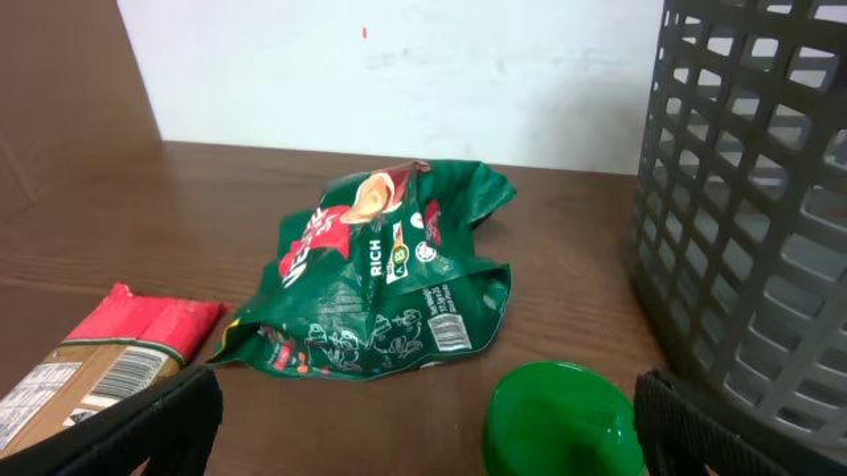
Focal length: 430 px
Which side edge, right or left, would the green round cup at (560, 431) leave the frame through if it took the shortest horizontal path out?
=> right
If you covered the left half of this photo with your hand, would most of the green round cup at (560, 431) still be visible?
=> yes
